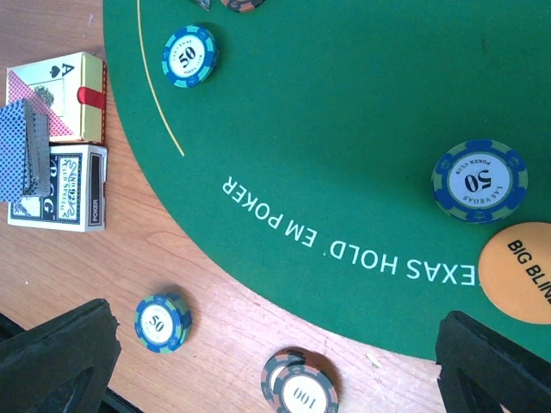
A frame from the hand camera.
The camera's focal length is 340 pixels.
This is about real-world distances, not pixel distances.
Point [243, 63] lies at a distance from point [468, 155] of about 146 millimeters.
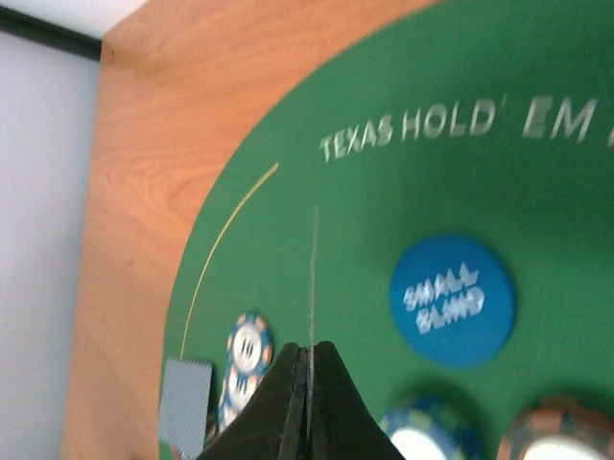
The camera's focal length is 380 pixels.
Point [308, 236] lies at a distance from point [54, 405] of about 678 millimeters.
